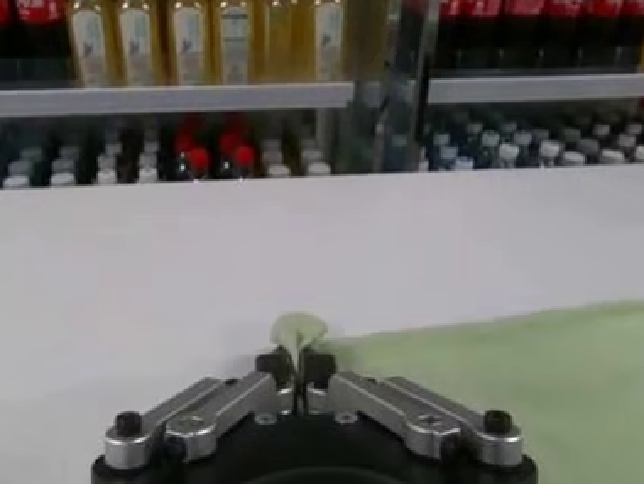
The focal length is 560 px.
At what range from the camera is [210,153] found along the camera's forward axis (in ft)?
3.20

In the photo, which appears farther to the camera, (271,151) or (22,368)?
(271,151)

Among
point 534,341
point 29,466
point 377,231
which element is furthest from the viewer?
point 377,231

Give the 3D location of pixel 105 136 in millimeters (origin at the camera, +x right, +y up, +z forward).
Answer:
(-428, 208, 1052)

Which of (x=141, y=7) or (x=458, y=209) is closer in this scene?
(x=458, y=209)

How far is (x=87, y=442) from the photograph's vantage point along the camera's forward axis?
18.9cm

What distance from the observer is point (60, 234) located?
0.30m

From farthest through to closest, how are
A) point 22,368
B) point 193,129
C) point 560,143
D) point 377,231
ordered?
point 560,143 → point 193,129 → point 377,231 → point 22,368

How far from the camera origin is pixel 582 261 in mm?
323

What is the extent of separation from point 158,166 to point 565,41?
2.420 feet

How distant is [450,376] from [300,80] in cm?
73.5

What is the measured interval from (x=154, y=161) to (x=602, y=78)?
791 millimetres

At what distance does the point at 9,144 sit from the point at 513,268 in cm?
98.6

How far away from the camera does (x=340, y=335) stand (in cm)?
25.1

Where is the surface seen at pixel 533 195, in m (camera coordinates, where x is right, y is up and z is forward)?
(0.143, 0.032, 0.394)

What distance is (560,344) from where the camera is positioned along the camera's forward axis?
262 millimetres

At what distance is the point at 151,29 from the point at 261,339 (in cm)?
70.4

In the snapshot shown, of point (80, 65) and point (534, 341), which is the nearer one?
point (534, 341)

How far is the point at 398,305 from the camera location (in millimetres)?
275

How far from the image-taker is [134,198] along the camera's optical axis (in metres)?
0.35

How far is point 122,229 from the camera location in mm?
314

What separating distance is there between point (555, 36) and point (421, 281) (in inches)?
33.14

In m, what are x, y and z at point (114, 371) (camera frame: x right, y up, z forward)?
(-0.084, -0.052, 0.219)
